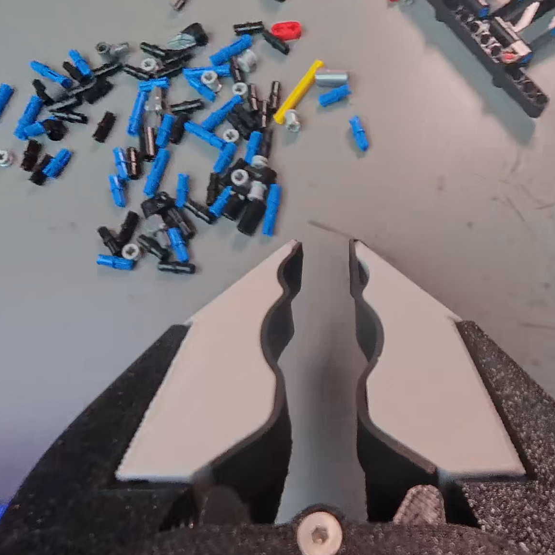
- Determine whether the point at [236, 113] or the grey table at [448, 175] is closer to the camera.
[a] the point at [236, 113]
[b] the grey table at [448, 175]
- b
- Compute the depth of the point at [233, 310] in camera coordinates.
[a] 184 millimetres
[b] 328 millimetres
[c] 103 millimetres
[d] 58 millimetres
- c
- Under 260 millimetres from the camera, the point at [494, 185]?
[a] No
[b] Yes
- b
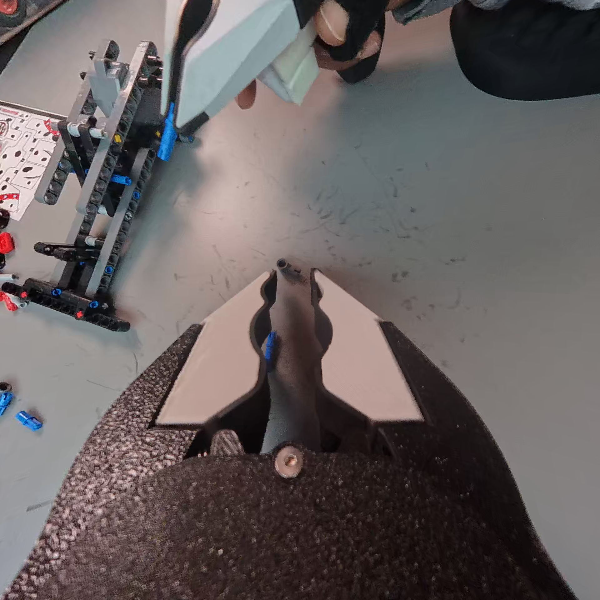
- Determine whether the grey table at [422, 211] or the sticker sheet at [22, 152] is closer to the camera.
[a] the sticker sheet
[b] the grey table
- b
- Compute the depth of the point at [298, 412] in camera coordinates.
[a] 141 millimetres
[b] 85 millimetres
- a
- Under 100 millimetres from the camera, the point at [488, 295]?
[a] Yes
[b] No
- b
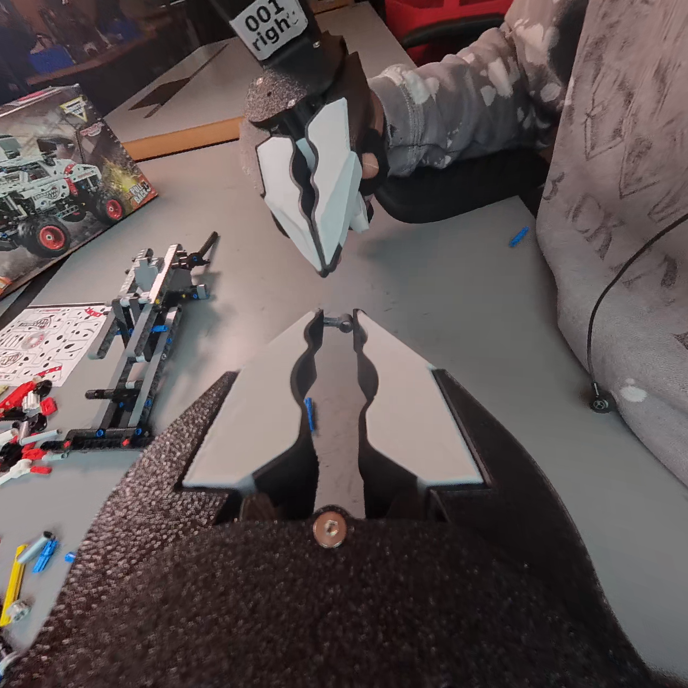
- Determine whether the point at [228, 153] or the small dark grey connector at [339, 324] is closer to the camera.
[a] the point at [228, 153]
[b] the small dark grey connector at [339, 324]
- b
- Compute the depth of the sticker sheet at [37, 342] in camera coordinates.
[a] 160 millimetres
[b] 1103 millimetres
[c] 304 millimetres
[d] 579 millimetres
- c
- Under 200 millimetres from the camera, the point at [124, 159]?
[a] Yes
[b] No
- b
